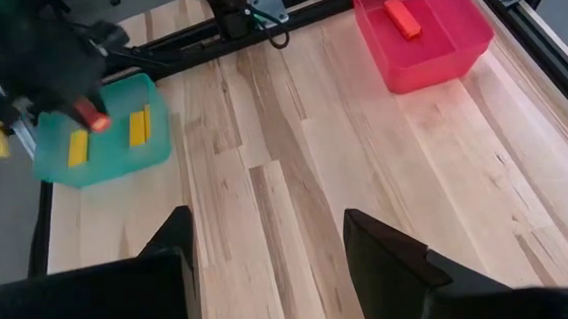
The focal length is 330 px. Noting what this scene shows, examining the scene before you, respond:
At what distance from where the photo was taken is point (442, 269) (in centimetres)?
6.5

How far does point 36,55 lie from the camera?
1.048 feet

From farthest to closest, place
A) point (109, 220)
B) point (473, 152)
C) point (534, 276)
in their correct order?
point (109, 220), point (473, 152), point (534, 276)

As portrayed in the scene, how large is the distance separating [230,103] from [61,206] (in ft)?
1.003

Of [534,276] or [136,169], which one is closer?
[534,276]

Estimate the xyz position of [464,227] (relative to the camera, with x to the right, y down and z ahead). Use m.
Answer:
(0.204, 0.077, 0.374)

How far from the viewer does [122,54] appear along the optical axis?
498 millimetres

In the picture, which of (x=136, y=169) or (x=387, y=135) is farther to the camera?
(x=136, y=169)

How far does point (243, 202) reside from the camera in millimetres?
438

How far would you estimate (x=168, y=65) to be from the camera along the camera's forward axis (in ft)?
1.787

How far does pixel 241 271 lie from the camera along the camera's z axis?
399 mm

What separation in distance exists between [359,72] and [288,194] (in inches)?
8.38

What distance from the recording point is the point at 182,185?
0.467 m

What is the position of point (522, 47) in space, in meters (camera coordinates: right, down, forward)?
(0.323, -0.153, 0.453)

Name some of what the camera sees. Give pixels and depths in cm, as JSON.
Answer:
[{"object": "tray", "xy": [108, 159], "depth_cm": 47.3}, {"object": "red block", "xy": [94, 116], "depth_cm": 41.4}]

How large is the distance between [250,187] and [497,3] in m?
0.439

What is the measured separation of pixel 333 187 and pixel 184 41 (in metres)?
0.375

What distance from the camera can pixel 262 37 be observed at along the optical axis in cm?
54.8
